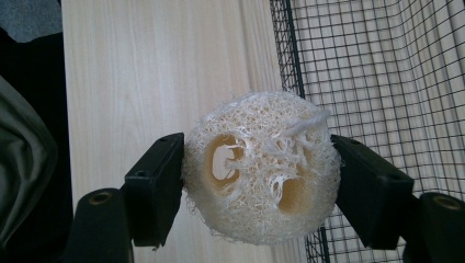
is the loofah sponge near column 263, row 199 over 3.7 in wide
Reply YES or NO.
NO

